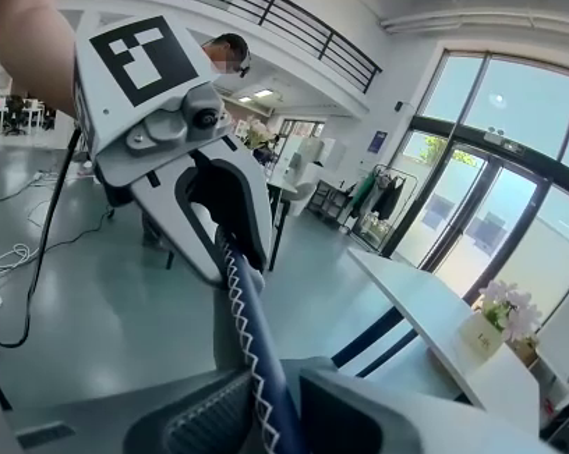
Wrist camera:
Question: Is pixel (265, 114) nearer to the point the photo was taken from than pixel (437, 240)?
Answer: no

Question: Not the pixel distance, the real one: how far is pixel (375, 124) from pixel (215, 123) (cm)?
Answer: ~455 cm

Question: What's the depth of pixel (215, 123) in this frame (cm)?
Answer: ~14 cm

